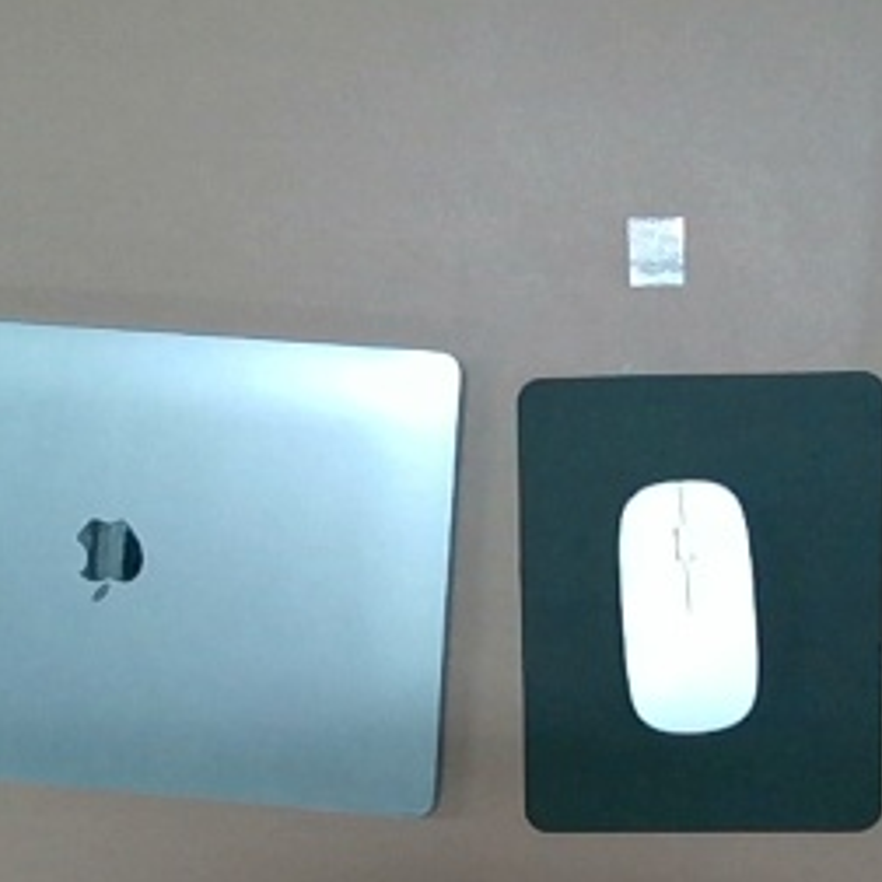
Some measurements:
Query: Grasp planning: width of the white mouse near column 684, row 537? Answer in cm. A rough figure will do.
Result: Close to 6 cm.
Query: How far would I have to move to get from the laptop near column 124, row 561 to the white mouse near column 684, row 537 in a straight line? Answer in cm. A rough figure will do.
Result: About 25 cm apart.
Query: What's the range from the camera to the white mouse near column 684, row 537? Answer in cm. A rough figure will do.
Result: Its depth is about 61 cm.
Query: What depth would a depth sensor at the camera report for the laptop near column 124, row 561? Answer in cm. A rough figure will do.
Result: Roughly 62 cm from the viewpoint.
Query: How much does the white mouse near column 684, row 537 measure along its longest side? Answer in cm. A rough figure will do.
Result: Maybe 11 cm.
